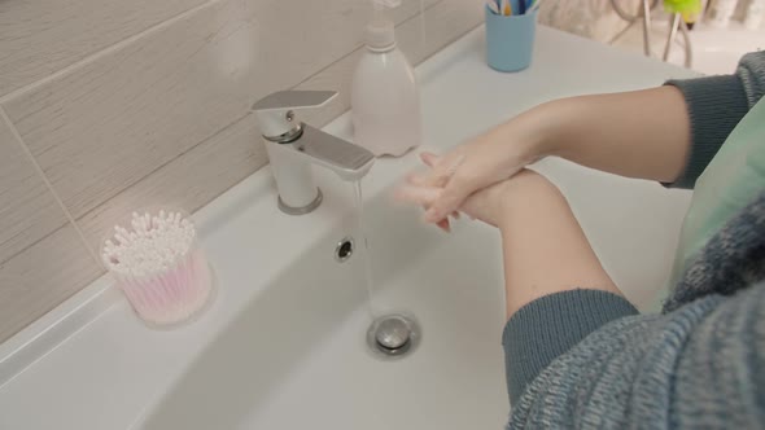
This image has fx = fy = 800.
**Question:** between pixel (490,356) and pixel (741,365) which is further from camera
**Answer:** pixel (490,356)

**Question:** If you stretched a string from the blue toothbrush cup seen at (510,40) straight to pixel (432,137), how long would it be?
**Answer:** 7.3in

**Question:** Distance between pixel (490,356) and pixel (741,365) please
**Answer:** 18.1in

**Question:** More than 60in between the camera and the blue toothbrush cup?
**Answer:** no

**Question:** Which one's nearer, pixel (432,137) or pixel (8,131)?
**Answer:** pixel (8,131)

